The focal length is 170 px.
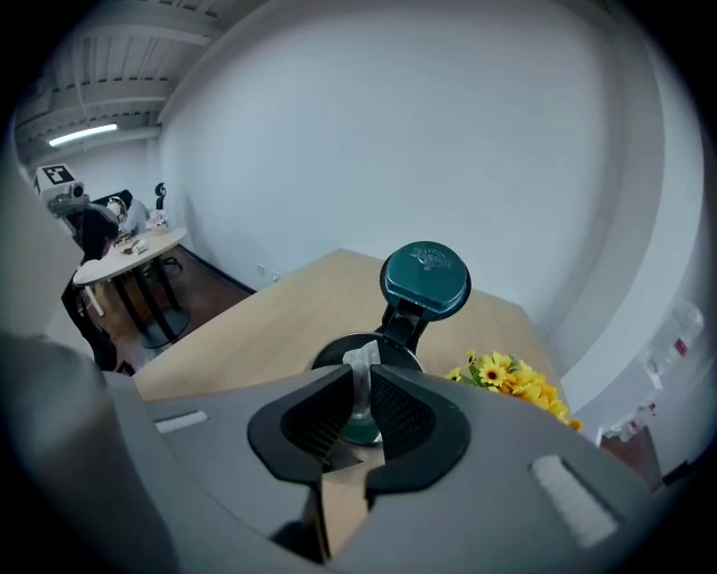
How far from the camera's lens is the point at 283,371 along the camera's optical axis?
0.302 metres

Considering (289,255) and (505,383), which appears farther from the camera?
(289,255)

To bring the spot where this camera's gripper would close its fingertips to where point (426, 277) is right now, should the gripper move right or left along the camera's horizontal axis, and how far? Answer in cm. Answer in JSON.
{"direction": "right", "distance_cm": 7.1}

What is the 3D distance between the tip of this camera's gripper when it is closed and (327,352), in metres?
0.044

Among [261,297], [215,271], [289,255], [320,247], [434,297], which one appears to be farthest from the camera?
[215,271]

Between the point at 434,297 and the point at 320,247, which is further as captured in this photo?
the point at 320,247

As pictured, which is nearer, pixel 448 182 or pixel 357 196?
pixel 448 182

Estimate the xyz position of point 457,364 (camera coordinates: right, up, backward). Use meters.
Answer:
(0.243, -0.201, -0.364)

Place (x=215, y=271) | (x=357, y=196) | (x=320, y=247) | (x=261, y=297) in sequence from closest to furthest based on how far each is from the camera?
(x=261, y=297) < (x=357, y=196) < (x=320, y=247) < (x=215, y=271)

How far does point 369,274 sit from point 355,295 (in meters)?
0.175

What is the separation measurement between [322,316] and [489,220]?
756 millimetres

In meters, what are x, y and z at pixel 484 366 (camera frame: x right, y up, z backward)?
(0.178, -0.117, -0.196)

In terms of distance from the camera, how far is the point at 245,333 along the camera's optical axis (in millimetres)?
359

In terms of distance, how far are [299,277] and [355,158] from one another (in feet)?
2.015

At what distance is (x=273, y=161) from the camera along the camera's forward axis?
863 millimetres

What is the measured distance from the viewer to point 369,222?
81.9 centimetres

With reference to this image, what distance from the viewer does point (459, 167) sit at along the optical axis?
1.803ft

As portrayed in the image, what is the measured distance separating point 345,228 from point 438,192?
0.492 meters

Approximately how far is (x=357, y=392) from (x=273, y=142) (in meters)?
1.297

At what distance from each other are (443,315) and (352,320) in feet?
1.109

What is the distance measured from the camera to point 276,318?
16.51 inches

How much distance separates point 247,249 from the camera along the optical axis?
135.5 centimetres

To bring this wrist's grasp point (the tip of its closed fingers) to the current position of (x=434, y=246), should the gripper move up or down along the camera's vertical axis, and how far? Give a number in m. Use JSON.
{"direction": "up", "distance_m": 0.095}

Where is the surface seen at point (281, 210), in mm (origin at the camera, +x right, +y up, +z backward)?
(-515, 489, -1006)

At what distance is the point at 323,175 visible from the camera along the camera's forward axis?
79.6 centimetres

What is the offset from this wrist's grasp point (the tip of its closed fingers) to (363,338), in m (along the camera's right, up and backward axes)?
(0.010, 0.003, -0.048)

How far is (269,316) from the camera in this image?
42.2 cm
